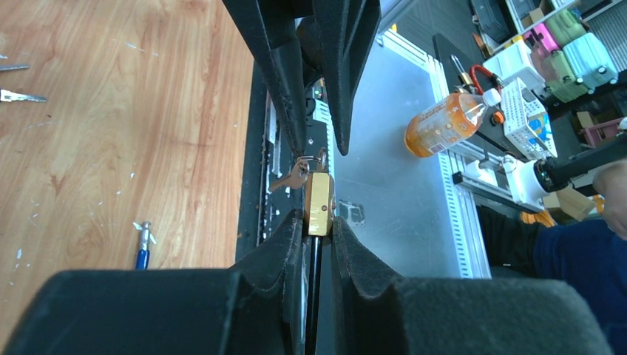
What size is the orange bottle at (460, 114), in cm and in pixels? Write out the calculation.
Physical size ≈ 20.4 cm
Edge pixels: (408, 147), (497, 92)
Apparent size = √((497 - 408)² + (147 - 92)²) = 105 px
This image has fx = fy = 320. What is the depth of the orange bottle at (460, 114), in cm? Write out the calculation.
Depth = focal length · physical size / apparent size = 320 · 20.4 / 105 = 62.2 cm
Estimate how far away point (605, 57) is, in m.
3.064
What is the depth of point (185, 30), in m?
0.498
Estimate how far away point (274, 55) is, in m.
0.127
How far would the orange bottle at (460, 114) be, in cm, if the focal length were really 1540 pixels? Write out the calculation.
Depth = focal length · physical size / apparent size = 1540 · 20.4 / 105 = 299.2 cm
